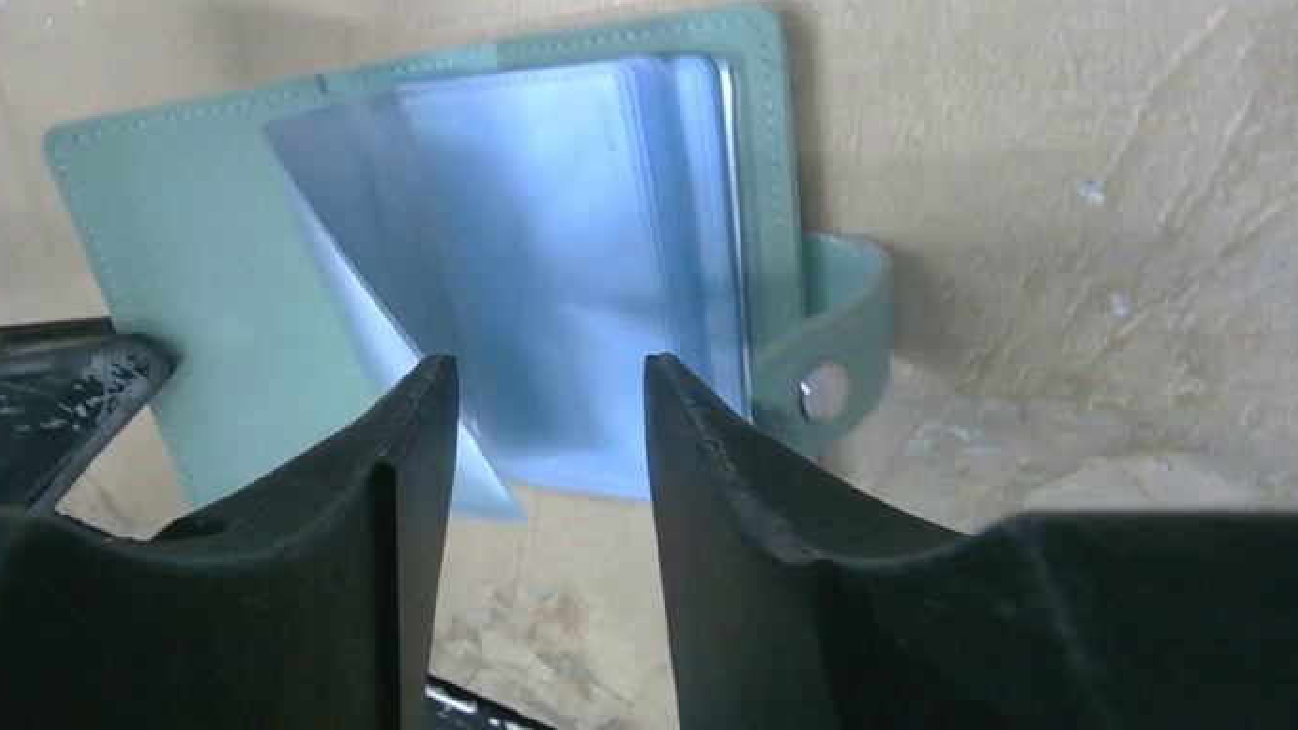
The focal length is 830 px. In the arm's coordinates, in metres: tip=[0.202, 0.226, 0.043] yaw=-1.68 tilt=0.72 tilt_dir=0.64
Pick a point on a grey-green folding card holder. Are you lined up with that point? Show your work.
Grey-green folding card holder: at (176, 187)
Spot straight below the gripper: (600, 331)
Gap right in the picture ~ -0.082 m
Gap up in the picture ~ 0.025 m
Picture right, in the arm's axes = (cos(yaw), sin(yaw)) = (cos(-1.68), sin(-1.68)) = (-0.109, -0.994)
Picture up, in the arm's axes = (-sin(yaw), cos(yaw)) = (0.994, -0.109)
Move = gap right * picture right + gap up * picture up = -0.082 * (-0.109, -0.994) + 0.025 * (0.994, -0.109) = (0.034, 0.079) m
New position = tip + move = (0.202, 0.226) + (0.034, 0.079) = (0.236, 0.305) m
Length of the move = sqrt(0.034**2 + 0.079**2) = 0.086 m
Lined up (within 0.02 m)? 0.086 >= 0.02, so no
